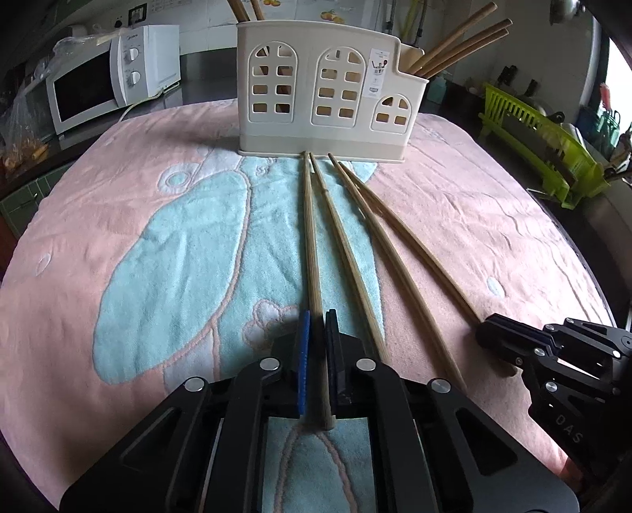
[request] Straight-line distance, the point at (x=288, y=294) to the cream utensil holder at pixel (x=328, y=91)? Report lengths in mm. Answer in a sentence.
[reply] They're about 184 millimetres apart.
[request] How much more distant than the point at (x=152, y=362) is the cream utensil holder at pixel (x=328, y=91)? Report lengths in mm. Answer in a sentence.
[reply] The cream utensil holder at pixel (x=328, y=91) sits 91 millimetres further back.
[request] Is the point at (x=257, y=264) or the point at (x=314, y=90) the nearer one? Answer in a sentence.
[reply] Pretty sure it's the point at (x=257, y=264).
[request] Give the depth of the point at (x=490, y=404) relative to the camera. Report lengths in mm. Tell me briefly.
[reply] Depth: 100 millimetres.
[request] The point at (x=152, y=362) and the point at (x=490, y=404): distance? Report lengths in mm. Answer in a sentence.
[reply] It comes to 197 millimetres.
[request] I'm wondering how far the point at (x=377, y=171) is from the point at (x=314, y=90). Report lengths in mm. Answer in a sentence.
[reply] My estimate is 105 millimetres.
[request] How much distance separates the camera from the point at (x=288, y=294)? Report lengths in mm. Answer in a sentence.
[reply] It's 138 millimetres away.
